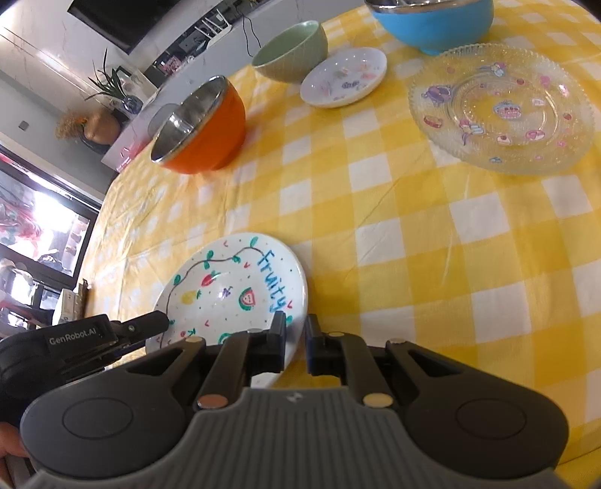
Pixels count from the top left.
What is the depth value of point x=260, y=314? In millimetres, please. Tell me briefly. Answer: I'd estimate 178 mm.
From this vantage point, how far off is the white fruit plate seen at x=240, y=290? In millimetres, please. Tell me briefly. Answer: Looks like 195 mm.
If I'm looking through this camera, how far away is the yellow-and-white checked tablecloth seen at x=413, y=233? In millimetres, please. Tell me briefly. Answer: Somewhere near 158 mm.
